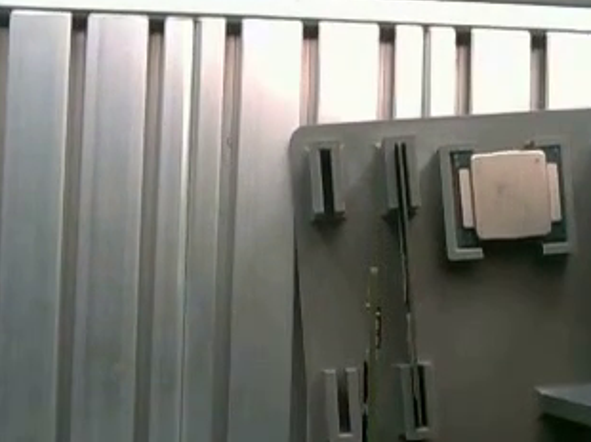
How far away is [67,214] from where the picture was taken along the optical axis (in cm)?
39.0

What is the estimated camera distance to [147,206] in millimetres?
390

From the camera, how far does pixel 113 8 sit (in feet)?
1.334

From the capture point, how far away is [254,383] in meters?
0.372

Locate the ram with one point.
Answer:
[374, 429]

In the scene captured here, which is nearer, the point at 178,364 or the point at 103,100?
the point at 178,364

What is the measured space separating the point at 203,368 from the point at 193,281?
0.045 m

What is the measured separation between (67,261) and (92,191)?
0.038 m

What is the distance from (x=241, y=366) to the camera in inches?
14.73

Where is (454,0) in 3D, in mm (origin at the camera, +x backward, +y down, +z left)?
(-411, -115, -84)

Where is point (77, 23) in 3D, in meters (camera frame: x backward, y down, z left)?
(-0.410, -0.101, 0.113)

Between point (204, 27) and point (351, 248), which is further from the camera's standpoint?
point (204, 27)

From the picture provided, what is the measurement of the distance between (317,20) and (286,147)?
0.069m

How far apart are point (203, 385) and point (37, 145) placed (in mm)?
149

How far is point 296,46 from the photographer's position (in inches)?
15.83

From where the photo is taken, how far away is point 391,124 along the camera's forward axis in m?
0.389

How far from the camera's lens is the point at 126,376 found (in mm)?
375

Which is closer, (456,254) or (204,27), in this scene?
(456,254)
